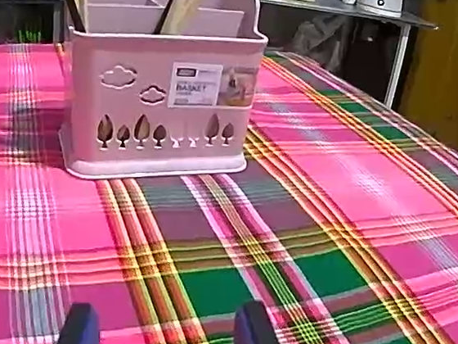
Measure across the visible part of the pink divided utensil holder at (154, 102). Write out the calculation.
True size ~ 14.0 cm
Edges: (70, 71), (255, 92)
Size in pixels = sqrt((255 - 70)**2 + (92 - 71)**2) = 186 px
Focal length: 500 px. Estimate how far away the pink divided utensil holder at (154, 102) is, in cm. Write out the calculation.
Depth = focal length * true size / size in pixels = 500 * 14.0 / 186 = 37.6 cm
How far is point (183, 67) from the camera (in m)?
0.352
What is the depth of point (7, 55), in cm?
62.2
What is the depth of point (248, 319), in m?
0.108
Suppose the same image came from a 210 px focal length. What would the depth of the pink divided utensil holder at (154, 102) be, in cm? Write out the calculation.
Depth = focal length * true size / size in pixels = 210 * 14.0 / 186 = 15.8 cm
